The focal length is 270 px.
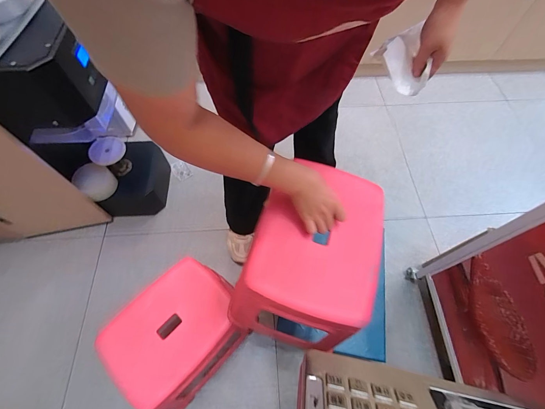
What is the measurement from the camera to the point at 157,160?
1.031 meters

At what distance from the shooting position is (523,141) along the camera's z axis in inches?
51.25

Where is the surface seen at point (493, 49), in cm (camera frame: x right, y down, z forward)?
(120.0, -84.2, 146.0)

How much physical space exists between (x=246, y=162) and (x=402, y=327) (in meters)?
0.792

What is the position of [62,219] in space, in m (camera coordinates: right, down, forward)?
(-0.774, 0.056, 0.983)

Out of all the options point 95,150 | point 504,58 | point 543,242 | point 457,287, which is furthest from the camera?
point 504,58

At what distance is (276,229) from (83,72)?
1.792 ft

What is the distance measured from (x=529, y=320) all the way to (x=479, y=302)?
0.406 feet

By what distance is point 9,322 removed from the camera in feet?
2.878

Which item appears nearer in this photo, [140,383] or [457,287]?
[140,383]

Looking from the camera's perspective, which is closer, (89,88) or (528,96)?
(89,88)

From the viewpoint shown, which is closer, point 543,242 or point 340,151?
point 543,242

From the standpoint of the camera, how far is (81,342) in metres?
0.813

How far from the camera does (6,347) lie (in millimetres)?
845

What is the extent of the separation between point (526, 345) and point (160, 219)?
106.4 cm

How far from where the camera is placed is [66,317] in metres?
0.871

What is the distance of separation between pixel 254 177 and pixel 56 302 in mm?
943

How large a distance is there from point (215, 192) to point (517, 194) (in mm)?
1388

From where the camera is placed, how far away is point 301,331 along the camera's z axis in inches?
29.87

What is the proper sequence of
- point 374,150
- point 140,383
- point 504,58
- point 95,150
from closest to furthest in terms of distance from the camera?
point 140,383, point 95,150, point 374,150, point 504,58

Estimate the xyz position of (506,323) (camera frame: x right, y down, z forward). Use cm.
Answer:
(46.6, 23.8, 53.6)

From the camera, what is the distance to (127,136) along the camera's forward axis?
1.210 meters

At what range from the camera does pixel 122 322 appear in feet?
1.992
